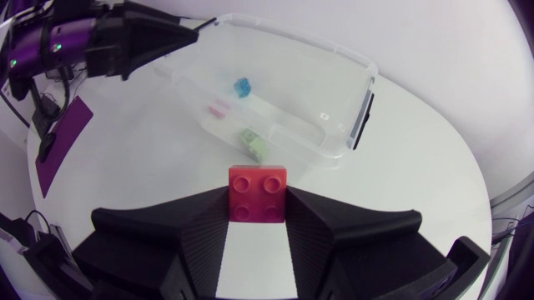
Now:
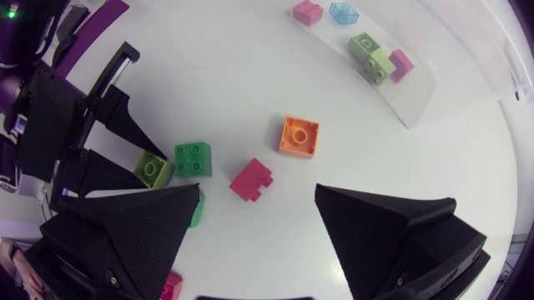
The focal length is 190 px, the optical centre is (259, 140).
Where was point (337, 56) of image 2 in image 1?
[232, 147]
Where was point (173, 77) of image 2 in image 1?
[136, 183]
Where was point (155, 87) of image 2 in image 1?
[126, 190]
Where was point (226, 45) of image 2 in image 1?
[162, 156]
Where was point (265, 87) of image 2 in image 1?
[188, 183]
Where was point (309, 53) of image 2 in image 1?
[212, 152]
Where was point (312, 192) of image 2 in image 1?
[224, 241]
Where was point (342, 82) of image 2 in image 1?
hidden
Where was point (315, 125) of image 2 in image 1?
hidden
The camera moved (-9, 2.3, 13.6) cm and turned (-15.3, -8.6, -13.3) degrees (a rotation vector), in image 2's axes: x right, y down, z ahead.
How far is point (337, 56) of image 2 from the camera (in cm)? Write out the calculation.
Same point in image 1: (232, 147)
Lens distortion: too large to triangulate
Estimated depth ≈ 21.1 cm
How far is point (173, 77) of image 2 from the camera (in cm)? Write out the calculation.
Same point in image 1: (136, 183)
Lens distortion: too large to triangulate
Estimated depth ≈ 21.6 cm
